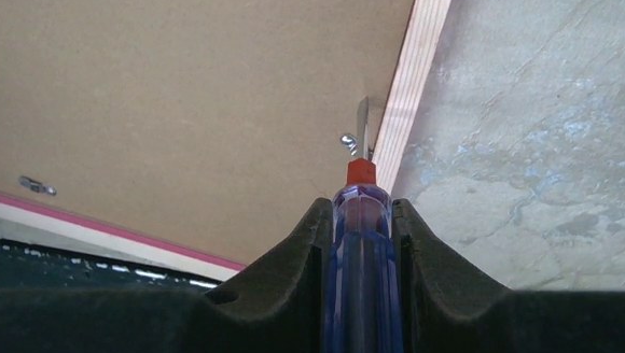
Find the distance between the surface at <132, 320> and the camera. approx. 0.036 meters
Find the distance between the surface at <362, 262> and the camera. approx. 0.118 meters
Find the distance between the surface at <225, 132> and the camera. approx. 0.259 meters
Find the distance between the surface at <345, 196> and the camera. approx. 0.143 meters
